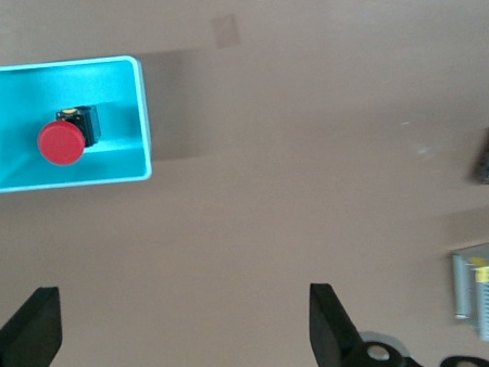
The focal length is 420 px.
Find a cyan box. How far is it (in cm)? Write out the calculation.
Location: (11, 99)
Edge pixels: (52, 63), (62, 186)
Size in pixels = sqrt((62 - 52)**2 + (186 - 63)**2) = 123 px
True size ~ 12.1 cm
Distance = focal length * true size / size in pixels = 420 * 12.1 / 123 = 41.3 cm
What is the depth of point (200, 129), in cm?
43.7
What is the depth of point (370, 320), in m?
0.508
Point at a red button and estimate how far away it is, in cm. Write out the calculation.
Location: (62, 141)
Edge pixels: (38, 142), (84, 142)
Size in pixels = 84 - 38 = 46 px
True size ~ 3.8 cm
Distance = focal length * true size / size in pixels = 420 * 3.8 / 46 = 34.7 cm
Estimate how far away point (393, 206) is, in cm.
46.9
